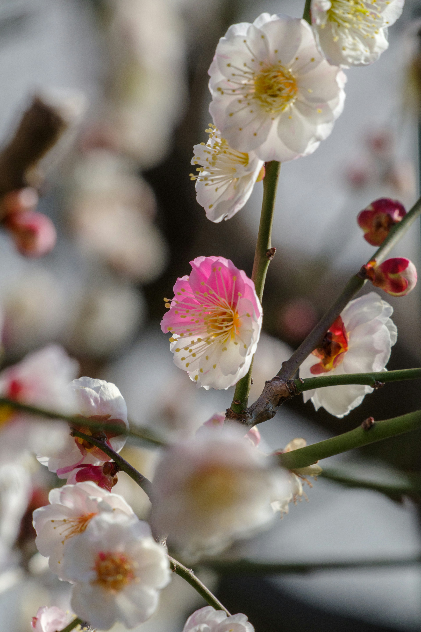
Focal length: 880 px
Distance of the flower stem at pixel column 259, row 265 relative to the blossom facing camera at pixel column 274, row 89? 3 centimeters
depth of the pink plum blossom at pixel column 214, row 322 17 centimeters
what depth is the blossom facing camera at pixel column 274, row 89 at 16 centimeters
